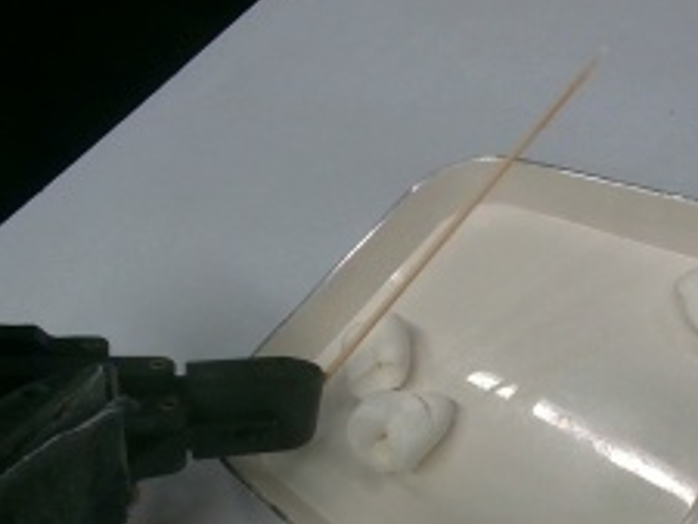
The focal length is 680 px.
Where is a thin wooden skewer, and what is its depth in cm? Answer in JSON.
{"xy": [587, 69], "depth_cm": 29.1}
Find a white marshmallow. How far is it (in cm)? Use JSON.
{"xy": [401, 423], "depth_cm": 20.5}
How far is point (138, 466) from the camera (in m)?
0.175
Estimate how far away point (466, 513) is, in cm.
19.1
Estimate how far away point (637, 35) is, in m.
0.295
